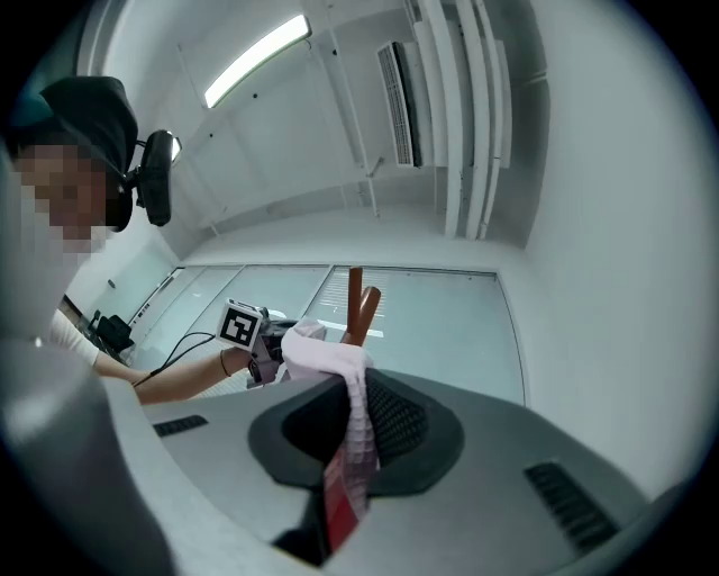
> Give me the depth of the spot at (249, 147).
The depth is 156.4 cm.
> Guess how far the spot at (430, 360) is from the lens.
The depth is 63.1 cm.
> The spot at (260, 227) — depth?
218.3 cm, roughly.
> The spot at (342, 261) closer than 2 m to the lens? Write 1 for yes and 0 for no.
1
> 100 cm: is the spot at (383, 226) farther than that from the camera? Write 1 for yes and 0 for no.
1
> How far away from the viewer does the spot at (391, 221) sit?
147.1 cm.
